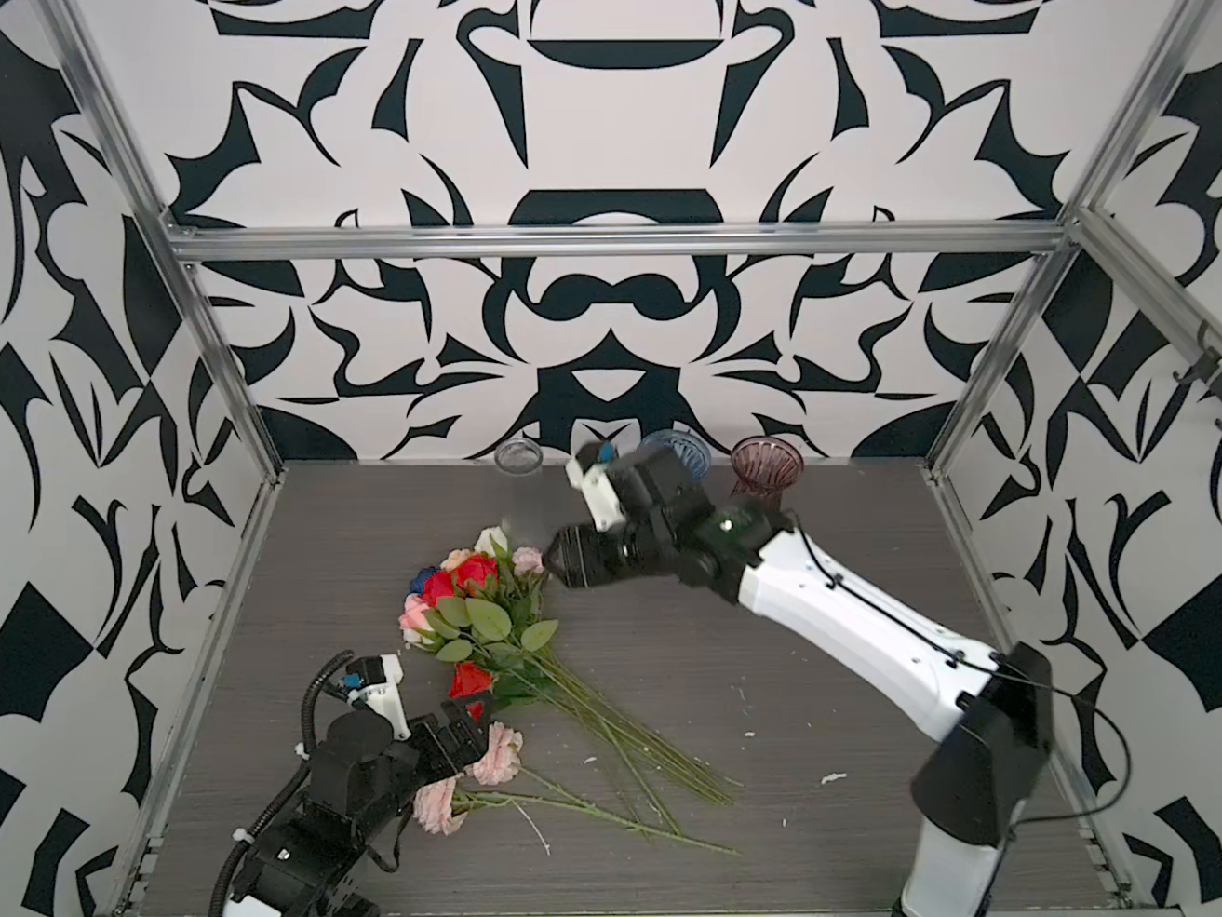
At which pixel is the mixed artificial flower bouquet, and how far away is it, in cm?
(551, 738), 91.8 cm
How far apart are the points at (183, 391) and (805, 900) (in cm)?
107.7
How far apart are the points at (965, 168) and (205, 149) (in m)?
0.969
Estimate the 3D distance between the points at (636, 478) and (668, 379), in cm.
59.0
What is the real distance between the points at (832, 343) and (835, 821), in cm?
70.7
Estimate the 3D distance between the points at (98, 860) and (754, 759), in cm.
80.6
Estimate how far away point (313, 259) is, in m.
0.997
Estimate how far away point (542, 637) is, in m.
0.902
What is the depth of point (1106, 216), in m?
0.897
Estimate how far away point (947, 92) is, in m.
0.841
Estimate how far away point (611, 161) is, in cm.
90.0
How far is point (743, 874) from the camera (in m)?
0.818
